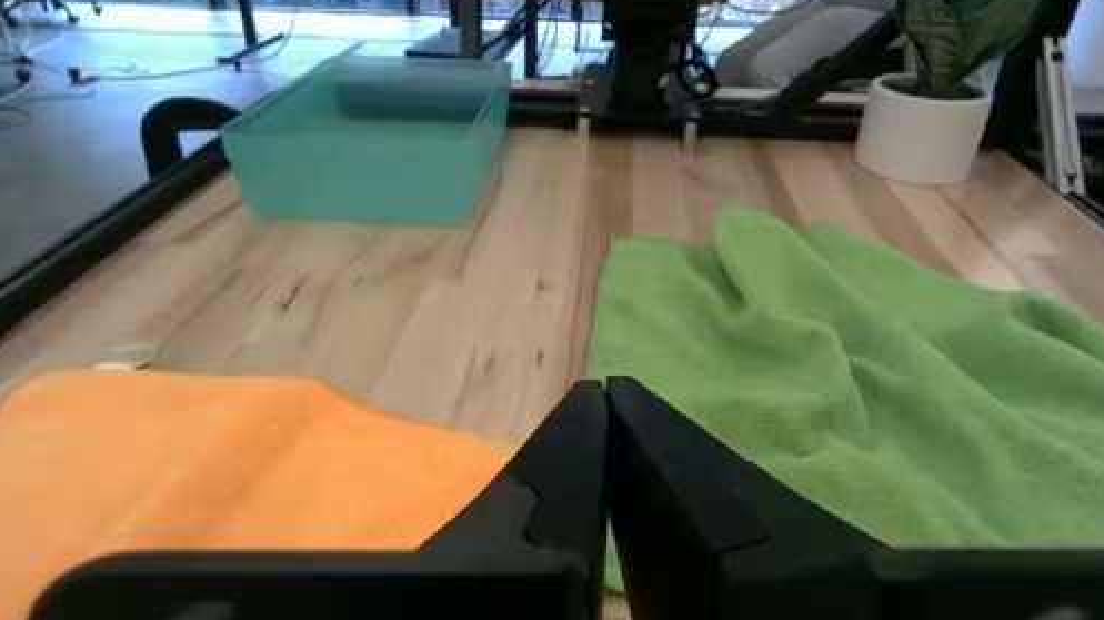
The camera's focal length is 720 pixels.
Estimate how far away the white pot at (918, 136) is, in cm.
60.3
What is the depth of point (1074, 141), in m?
0.608
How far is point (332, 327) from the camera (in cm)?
40.3
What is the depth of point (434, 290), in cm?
44.3
